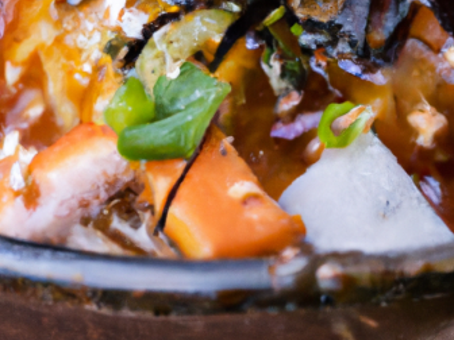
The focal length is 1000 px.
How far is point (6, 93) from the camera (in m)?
0.164
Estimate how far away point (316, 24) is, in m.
0.157
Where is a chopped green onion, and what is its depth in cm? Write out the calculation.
Position in the image: (176, 116)
Edges: (133, 159), (214, 77)
Span in pixels = √((214 − 133)² + (159 − 77)²) = 115 px
True span ≈ 1.5 cm
Distance from the camera = focal length × true span ÷ span in pixels = 1000 × 1.5 ÷ 115 = 13.0 cm
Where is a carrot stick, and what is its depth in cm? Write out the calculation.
Position in the image: (220, 205)
Edges: (145, 163), (291, 244)
Span in pixels = √((291 − 145)² + (244 − 163)²) = 167 px
True span ≈ 2.1 cm
Distance from the camera = focal length × true span ÷ span in pixels = 1000 × 2.1 ÷ 167 = 12.6 cm
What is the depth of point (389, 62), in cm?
15.6
